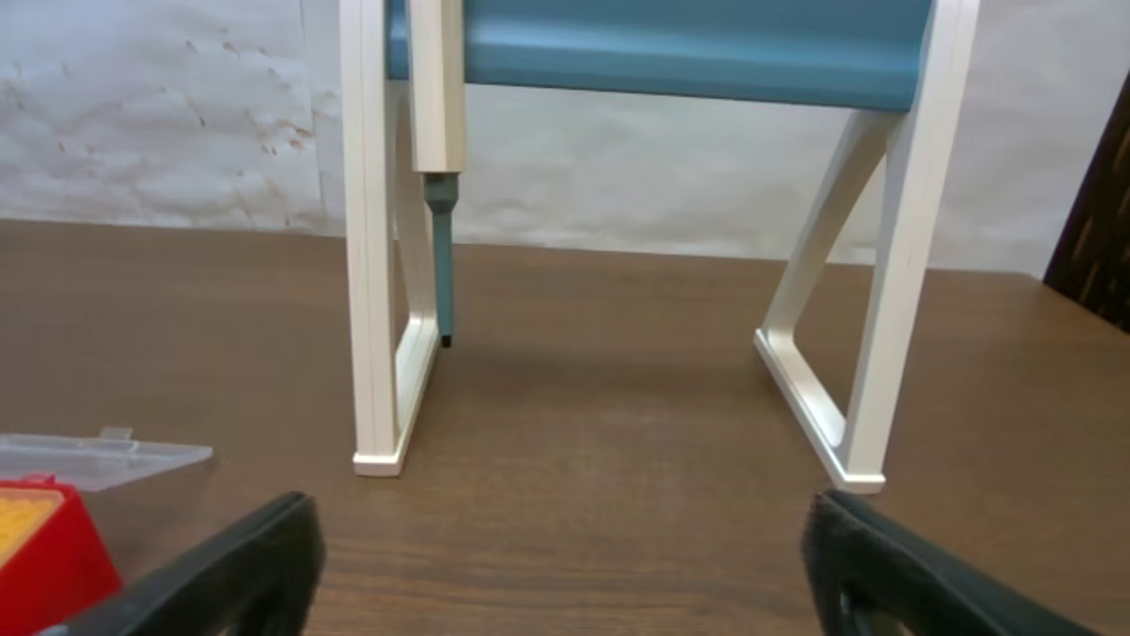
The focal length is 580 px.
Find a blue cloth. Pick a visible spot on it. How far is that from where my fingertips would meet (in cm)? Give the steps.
Where the fingertips would meet: pixel (563, 498), depth ≈ 9.9 cm
Blue cloth: pixel (798, 52), depth ≈ 26.9 cm
Forward = object depth - fingertip depth = 26.9 - 9.9 = 17.0 cm
Right of the fingertips ≈ 11.1 cm
Down from the fingertips ≈ -15.7 cm
Total distance = sqrt(forward^2 + right^2 + down^2) = sqrt(17.0^2 + 11.1^2 + (-15.7)^2) = 25.7 cm
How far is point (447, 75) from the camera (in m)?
0.253
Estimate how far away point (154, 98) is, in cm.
55.6
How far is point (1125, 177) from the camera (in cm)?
61.8
